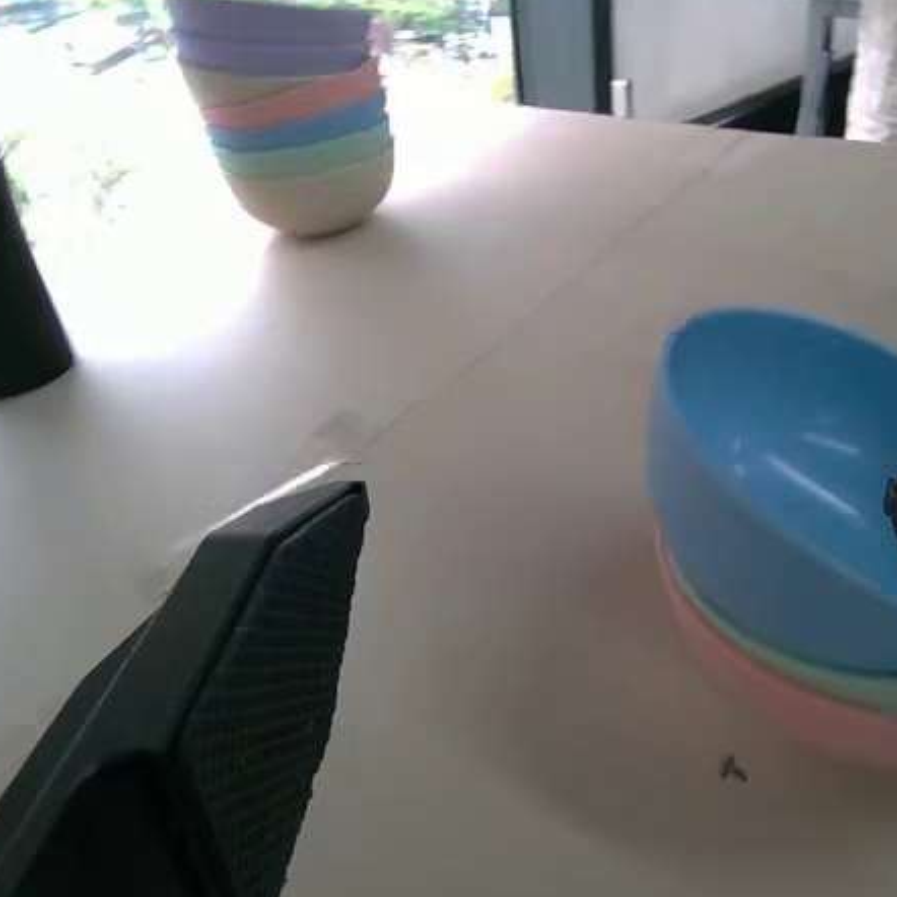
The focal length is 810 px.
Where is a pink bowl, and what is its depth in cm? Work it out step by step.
Position in the image: (337, 92)
Edge pixels: (216, 125), (379, 77)
Apparent size = sqrt((379 - 216)^2 + (125 - 77)^2) = 170 px
Physical size ≈ 11.5 cm
Distance = focal length * physical size / apparent size = 810 * 11.5 / 170 = 54.8 cm
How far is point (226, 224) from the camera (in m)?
0.61
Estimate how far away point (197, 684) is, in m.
0.06
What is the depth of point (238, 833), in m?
0.07
